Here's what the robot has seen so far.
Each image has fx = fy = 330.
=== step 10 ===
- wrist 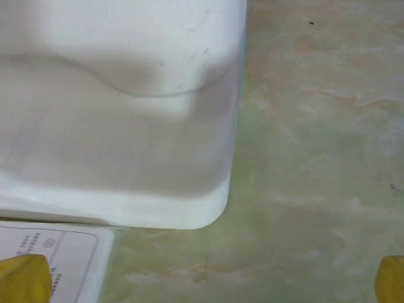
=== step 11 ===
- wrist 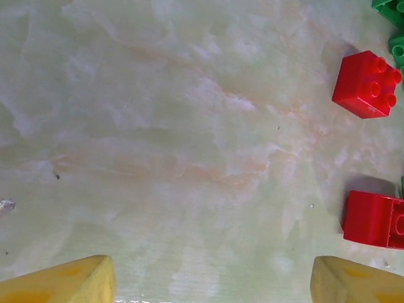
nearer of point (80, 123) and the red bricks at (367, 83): point (80, 123)
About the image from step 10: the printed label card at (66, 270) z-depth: 153 mm
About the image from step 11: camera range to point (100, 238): 149 mm
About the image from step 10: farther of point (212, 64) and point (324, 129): point (324, 129)
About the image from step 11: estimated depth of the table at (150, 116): 158 mm
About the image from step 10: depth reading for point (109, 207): 162 mm
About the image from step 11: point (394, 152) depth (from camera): 236 mm
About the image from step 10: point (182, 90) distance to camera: 96 mm
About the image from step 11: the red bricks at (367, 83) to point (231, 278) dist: 138 mm
